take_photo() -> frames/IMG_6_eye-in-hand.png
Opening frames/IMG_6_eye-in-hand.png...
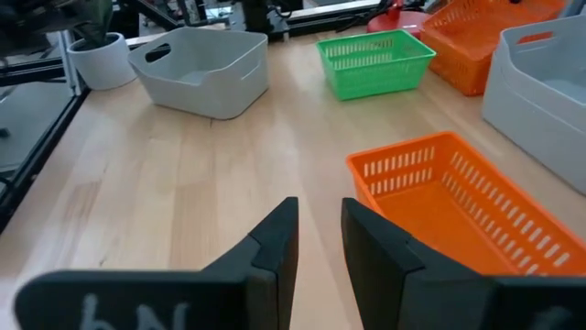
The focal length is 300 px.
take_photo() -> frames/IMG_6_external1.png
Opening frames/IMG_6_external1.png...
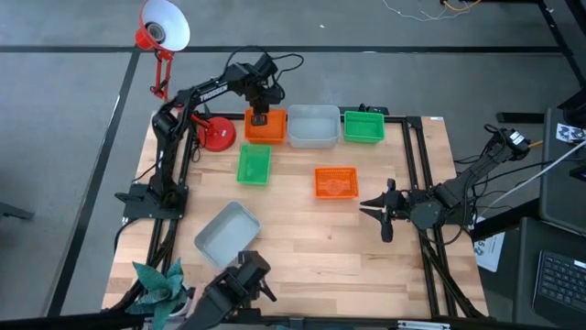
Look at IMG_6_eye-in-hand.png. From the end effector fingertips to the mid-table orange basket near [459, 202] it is 233 mm.
